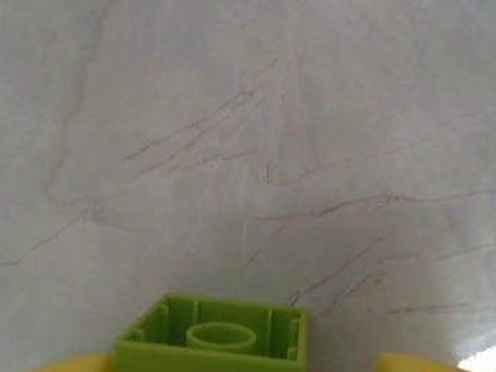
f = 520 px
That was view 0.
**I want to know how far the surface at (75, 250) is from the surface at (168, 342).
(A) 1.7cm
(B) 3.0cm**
(B) 3.0cm

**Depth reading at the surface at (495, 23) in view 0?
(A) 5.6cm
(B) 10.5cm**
(B) 10.5cm

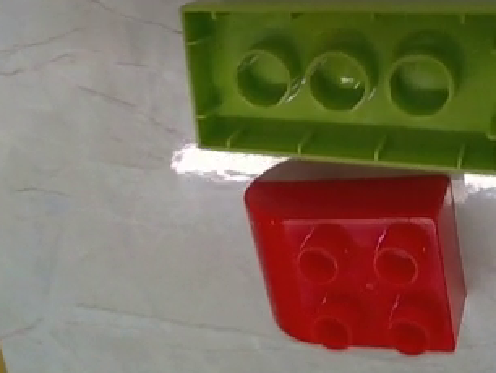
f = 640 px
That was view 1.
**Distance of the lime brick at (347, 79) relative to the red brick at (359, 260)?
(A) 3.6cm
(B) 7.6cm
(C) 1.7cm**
(A) 3.6cm

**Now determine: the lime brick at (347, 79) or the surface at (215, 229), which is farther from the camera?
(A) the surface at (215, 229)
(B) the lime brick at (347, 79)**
(A) the surface at (215, 229)

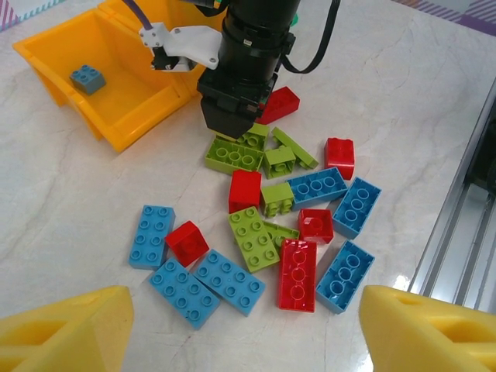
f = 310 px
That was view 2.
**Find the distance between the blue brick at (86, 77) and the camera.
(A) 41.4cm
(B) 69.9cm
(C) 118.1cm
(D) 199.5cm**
(A) 41.4cm

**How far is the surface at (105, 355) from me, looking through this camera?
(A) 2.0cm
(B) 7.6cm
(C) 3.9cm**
(B) 7.6cm

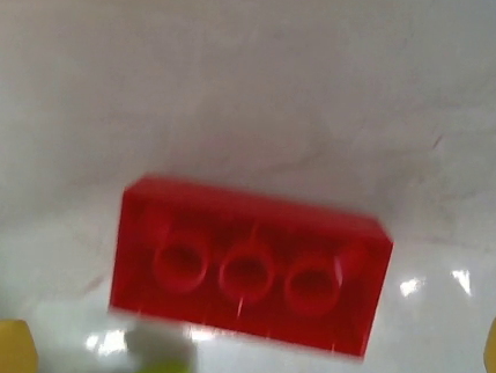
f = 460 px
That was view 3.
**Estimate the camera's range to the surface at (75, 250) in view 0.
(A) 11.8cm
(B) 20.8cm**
(A) 11.8cm

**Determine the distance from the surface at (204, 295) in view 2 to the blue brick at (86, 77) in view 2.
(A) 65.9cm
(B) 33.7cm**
(B) 33.7cm

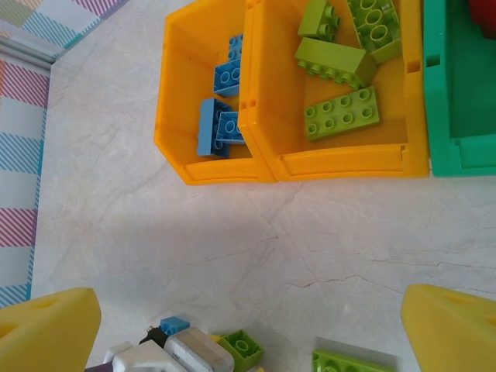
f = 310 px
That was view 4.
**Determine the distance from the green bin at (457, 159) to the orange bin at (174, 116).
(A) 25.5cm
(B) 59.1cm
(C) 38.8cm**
(A) 25.5cm

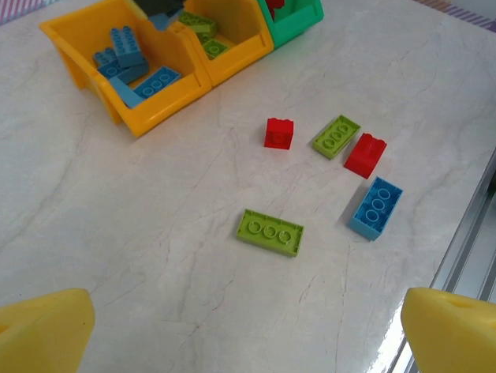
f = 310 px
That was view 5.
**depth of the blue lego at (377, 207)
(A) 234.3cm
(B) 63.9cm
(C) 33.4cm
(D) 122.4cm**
(C) 33.4cm

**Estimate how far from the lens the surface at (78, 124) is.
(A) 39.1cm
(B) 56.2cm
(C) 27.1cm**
(A) 39.1cm

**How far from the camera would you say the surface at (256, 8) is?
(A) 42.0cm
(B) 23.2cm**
(A) 42.0cm

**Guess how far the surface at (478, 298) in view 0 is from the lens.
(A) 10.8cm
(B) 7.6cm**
(A) 10.8cm

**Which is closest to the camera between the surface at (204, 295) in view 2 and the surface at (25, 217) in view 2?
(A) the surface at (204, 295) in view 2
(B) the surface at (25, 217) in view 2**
(A) the surface at (204, 295) in view 2

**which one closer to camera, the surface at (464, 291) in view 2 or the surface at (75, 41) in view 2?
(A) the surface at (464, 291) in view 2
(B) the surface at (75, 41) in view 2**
(A) the surface at (464, 291) in view 2

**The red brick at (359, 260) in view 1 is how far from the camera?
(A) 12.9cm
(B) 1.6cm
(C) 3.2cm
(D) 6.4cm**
(A) 12.9cm

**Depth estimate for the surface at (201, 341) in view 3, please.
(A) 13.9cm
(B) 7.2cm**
(A) 13.9cm

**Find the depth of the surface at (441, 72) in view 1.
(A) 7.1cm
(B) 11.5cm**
(B) 11.5cm

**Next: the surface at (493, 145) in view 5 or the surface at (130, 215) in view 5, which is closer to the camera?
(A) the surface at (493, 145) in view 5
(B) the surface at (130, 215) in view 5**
(B) the surface at (130, 215) in view 5

